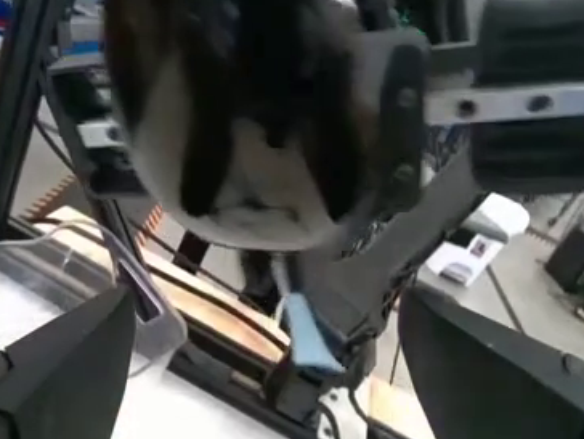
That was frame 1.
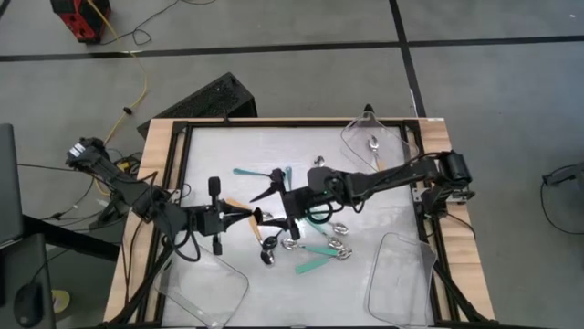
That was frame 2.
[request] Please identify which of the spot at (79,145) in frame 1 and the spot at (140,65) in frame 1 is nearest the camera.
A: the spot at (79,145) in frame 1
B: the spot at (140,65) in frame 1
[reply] B: the spot at (140,65) in frame 1
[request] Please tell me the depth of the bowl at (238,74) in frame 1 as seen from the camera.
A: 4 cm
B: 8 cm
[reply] B: 8 cm
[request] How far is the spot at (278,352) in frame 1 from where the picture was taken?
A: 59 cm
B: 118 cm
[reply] A: 59 cm
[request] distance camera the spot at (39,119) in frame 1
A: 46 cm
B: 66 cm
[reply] A: 46 cm
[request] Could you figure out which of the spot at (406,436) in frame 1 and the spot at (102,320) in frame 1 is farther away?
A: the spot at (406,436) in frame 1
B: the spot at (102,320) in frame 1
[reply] A: the spot at (406,436) in frame 1
